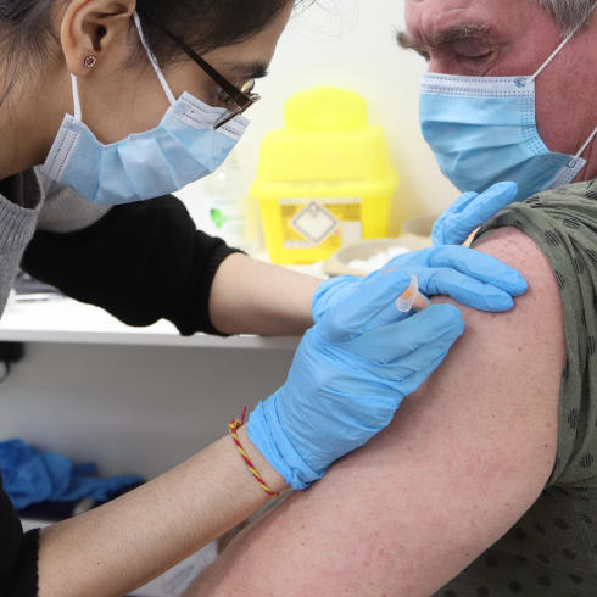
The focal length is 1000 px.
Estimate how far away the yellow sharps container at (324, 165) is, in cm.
195.6
